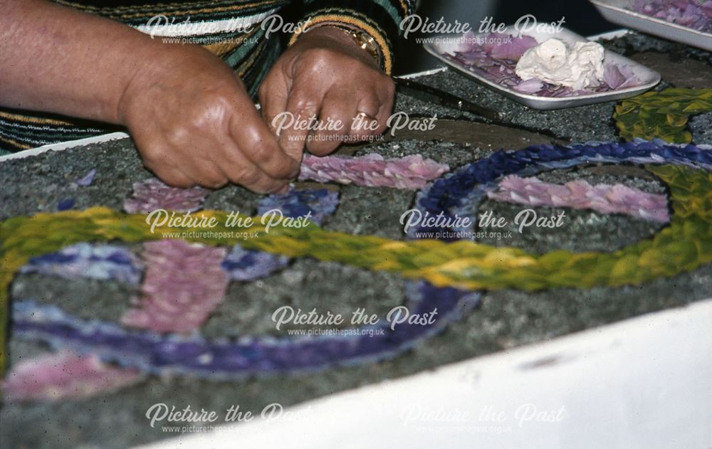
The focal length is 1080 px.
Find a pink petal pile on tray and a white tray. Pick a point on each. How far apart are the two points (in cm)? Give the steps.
Pink petal pile on tray: at (505, 65), depth: about 86.1 cm
White tray: at (549, 101), depth: about 79.4 cm
Gap across the image: about 4.3 cm
Depth gap = 86.1 - 79.4 = 6.7 cm
Distance = sqrt(gap across the image^2 + depth gap^2) = sqrt(4.3^2 + 6.7^2) = 8.0 cm
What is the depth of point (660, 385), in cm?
63.1
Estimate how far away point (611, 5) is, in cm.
94.7
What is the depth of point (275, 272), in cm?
64.0
